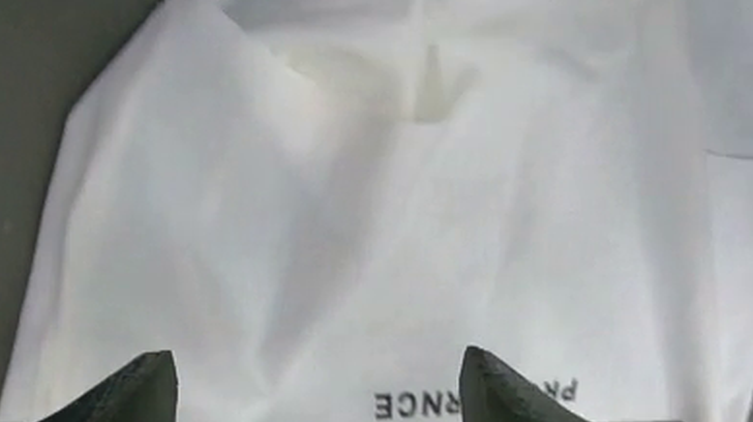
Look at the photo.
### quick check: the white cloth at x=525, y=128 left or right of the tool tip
Right.

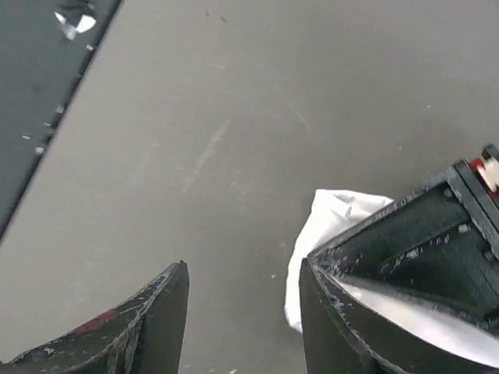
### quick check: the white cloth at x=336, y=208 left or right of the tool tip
Right.

